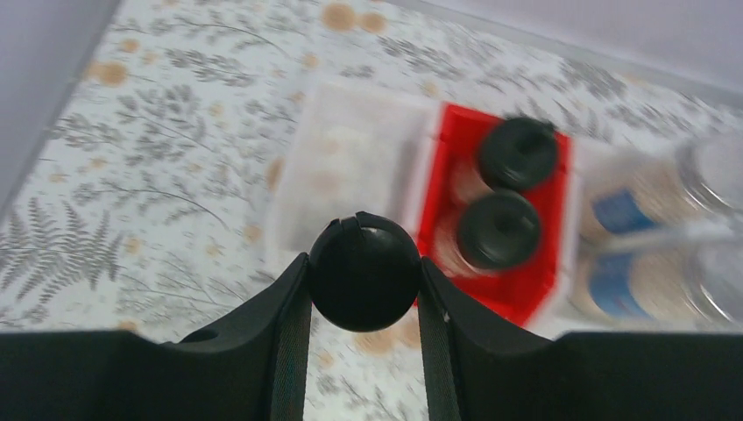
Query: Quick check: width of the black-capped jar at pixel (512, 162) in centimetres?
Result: about 4.9 cm
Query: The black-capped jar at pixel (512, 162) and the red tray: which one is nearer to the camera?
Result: the black-capped jar
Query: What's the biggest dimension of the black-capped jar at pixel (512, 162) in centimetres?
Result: about 8.2 cm
